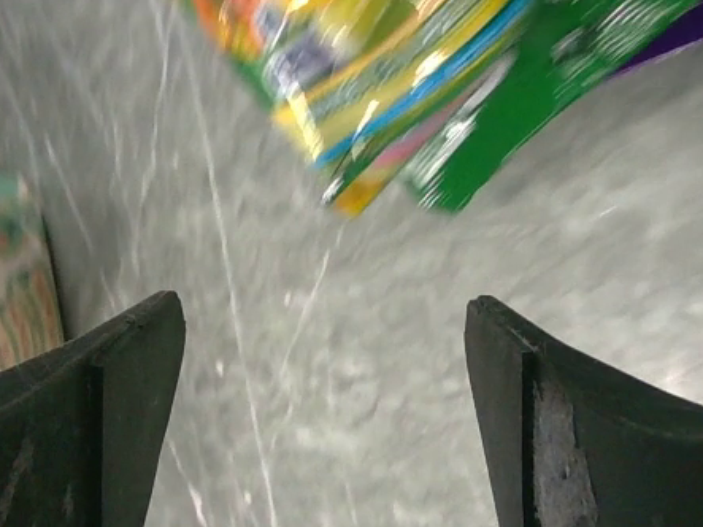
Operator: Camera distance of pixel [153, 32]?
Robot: 33.4 cm, roughly.
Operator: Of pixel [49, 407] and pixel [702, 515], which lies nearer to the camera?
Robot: I'd say pixel [702, 515].
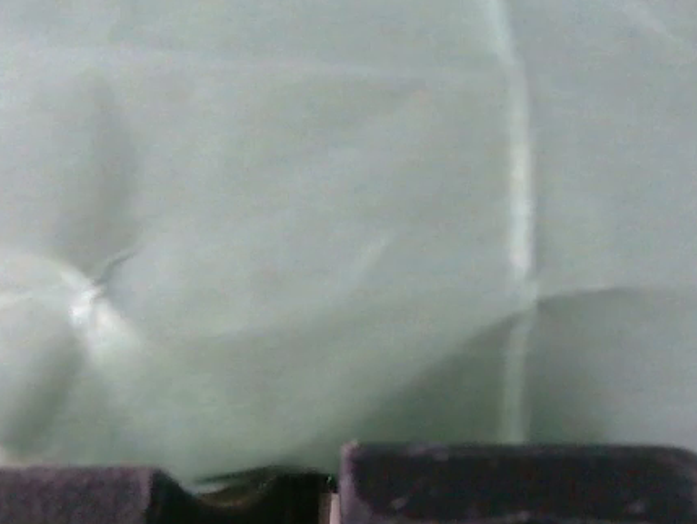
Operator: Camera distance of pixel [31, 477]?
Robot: 3.5 cm, roughly.
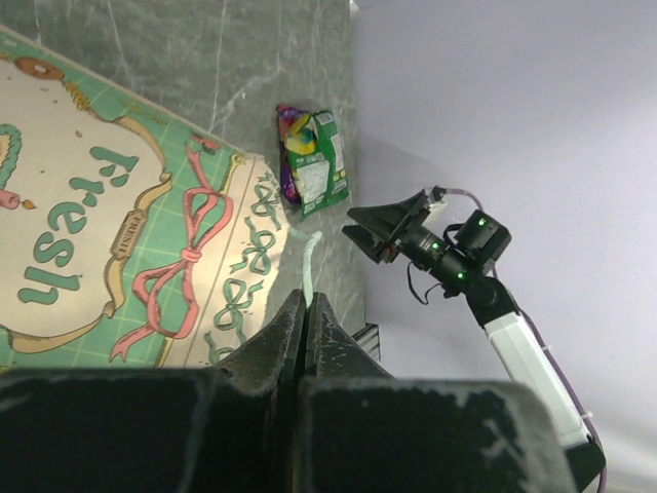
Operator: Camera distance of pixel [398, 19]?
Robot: 82.5 cm, roughly.
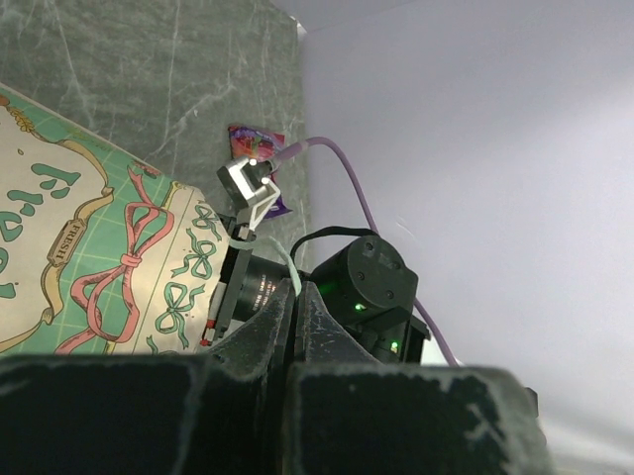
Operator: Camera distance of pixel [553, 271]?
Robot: 72.9 cm, roughly.
